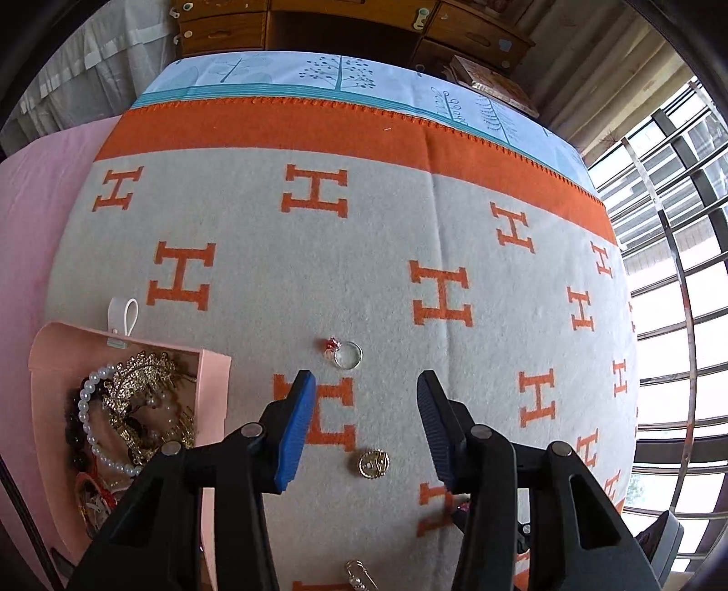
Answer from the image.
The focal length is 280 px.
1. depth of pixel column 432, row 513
around 14.7 centimetres
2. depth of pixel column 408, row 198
around 19.8 centimetres
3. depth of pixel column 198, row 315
around 14.6 centimetres
